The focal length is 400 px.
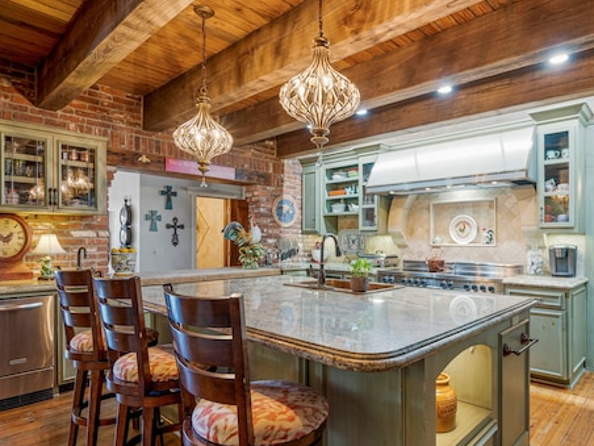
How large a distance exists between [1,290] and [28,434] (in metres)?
1.04

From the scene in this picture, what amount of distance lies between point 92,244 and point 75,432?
1975 mm

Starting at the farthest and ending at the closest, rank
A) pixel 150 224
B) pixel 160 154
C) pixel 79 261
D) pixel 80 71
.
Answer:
pixel 150 224 > pixel 160 154 > pixel 79 261 > pixel 80 71

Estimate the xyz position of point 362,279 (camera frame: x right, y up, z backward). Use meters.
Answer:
(0.41, -0.35, -2.40)

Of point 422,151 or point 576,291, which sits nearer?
point 576,291

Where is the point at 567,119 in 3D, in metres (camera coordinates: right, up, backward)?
(2.50, 0.96, -3.48)

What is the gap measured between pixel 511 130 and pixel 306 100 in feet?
9.39

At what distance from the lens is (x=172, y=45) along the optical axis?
316 centimetres

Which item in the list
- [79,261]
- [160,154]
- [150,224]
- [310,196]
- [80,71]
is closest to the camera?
[80,71]

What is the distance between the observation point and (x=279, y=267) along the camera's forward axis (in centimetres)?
484

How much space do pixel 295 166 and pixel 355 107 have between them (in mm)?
3708

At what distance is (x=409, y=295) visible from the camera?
7.43ft

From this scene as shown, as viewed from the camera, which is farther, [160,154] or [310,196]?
[310,196]

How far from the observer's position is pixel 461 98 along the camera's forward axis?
130 inches

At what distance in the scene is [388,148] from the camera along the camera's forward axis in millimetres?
5023

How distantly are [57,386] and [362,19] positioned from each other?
350 cm

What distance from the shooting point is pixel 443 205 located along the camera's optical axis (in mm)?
4709

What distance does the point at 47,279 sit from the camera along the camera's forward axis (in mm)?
3489

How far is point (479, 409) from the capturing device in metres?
1.81

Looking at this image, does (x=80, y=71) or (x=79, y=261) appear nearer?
(x=80, y=71)

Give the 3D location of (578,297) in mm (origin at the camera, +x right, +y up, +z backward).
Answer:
(2557, -677, -3315)

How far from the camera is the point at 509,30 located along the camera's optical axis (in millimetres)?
2241

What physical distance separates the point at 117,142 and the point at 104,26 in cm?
188
